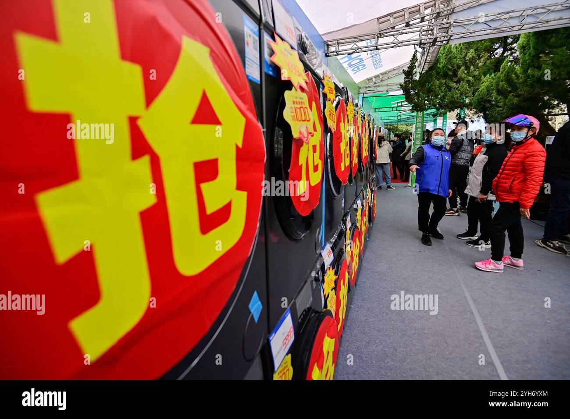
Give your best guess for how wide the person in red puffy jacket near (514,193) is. 0.45 m
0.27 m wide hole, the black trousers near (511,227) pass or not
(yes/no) No
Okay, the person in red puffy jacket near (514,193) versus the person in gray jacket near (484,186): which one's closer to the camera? The person in red puffy jacket
